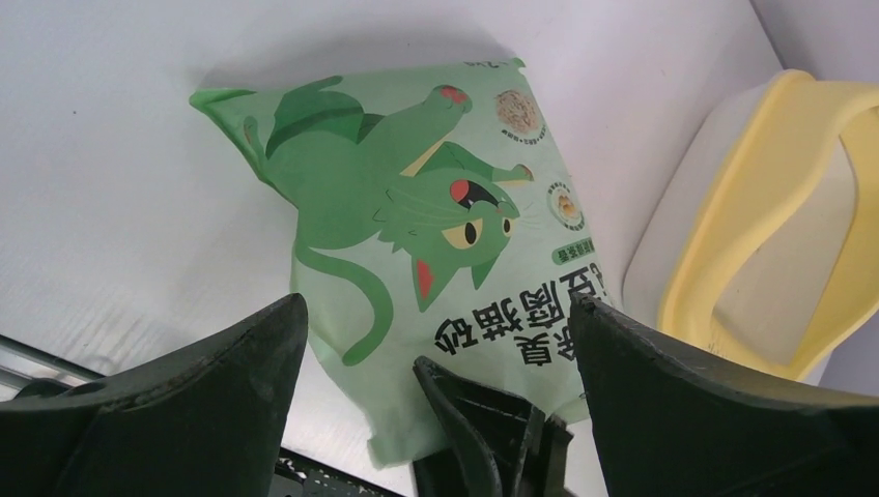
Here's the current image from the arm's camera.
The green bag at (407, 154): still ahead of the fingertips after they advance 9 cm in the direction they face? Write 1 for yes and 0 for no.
1
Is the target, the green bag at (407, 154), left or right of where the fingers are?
Left.
